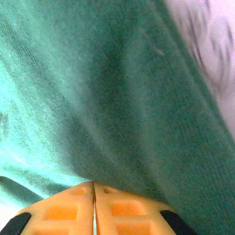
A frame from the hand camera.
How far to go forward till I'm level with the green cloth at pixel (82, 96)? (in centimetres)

0.6 centimetres

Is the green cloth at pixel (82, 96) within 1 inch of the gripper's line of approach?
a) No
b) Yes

a) No

